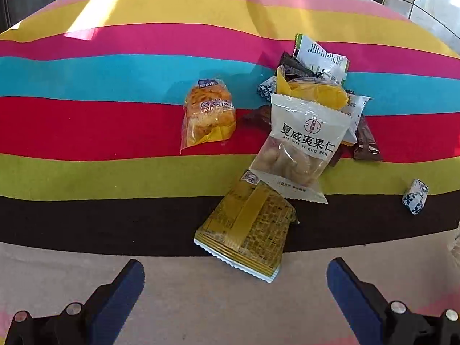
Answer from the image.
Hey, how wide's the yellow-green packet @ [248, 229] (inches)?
1.7in
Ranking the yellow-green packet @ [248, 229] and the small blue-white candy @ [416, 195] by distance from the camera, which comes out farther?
the small blue-white candy
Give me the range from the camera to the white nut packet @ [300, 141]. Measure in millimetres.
157mm
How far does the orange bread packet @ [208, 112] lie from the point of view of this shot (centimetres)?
16.0cm
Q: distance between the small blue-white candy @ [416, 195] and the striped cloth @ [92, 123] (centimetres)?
30.9cm
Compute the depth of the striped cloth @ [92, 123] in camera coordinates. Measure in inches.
6.9in
